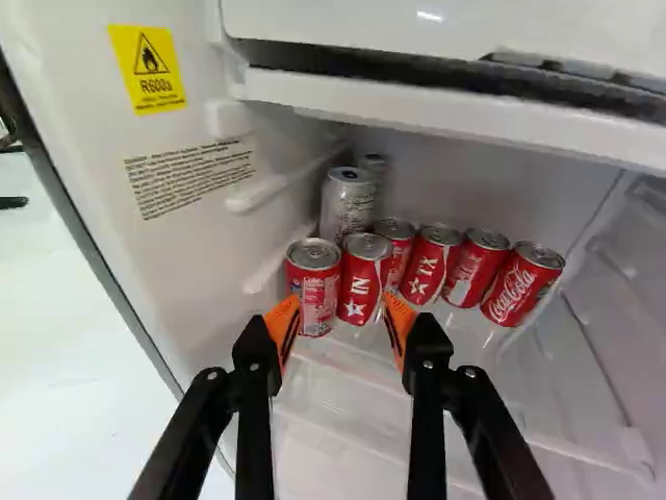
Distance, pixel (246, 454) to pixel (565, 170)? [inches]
17.6 in
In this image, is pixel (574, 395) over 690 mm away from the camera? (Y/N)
N
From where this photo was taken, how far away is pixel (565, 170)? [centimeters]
32.3 cm
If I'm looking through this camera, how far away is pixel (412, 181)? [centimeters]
40.7 cm
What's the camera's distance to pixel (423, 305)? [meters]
0.343 m
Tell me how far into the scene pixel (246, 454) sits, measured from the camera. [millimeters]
86 mm
